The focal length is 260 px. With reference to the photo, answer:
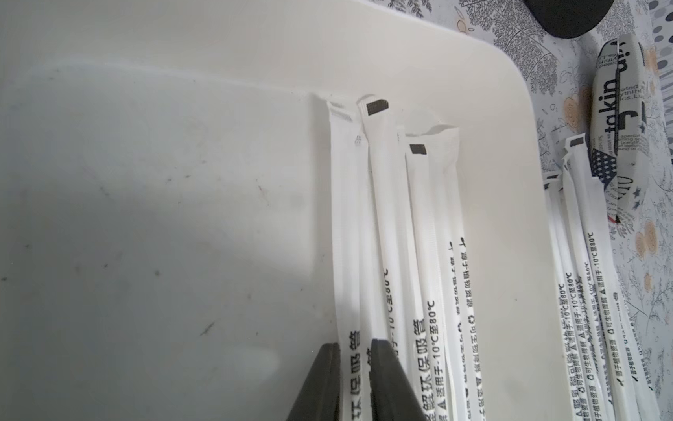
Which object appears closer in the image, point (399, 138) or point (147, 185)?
point (147, 185)

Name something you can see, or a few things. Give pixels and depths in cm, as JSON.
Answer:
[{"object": "storage box", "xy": [133, 209], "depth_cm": 8.0}, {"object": "straw", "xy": [345, 251], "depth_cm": 10.4}]

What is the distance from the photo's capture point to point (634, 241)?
26.6 centimetres

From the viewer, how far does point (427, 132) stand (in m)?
0.132

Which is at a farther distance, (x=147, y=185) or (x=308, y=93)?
(x=308, y=93)

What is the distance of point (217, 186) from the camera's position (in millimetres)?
88

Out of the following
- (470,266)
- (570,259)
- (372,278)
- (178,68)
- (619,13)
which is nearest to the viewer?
(178,68)

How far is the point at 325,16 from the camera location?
0.077 meters

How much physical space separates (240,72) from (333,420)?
102mm

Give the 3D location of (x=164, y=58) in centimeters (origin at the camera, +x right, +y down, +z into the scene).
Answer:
(-5.2, -4.3, 8.3)

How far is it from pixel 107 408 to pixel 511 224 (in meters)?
0.159

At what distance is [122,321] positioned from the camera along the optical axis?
77mm

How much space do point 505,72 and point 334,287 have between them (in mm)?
112

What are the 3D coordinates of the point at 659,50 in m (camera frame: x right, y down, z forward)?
(0.521, -0.243, 0.392)

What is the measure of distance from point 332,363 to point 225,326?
35mm

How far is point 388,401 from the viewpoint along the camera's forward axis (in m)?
0.067

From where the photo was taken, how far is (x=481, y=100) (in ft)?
0.407

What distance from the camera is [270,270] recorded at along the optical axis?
0.094m
